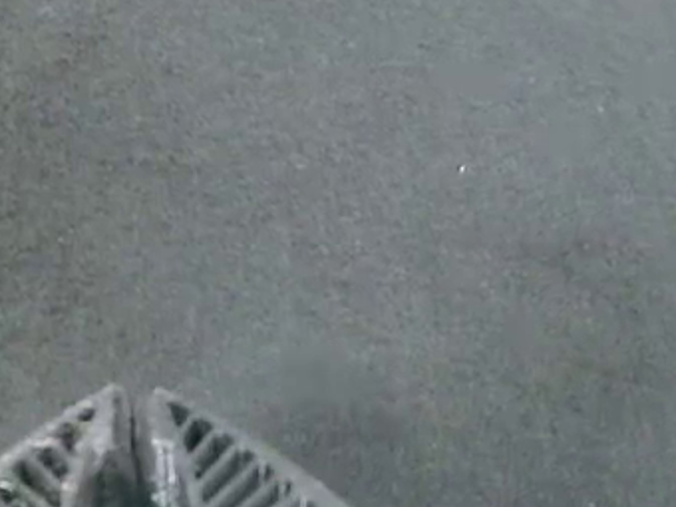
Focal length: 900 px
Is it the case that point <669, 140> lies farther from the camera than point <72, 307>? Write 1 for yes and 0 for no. 1
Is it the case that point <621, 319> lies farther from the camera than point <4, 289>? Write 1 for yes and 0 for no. 1
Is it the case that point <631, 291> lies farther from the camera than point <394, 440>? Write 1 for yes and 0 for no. 1
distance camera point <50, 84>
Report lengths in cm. 20.8
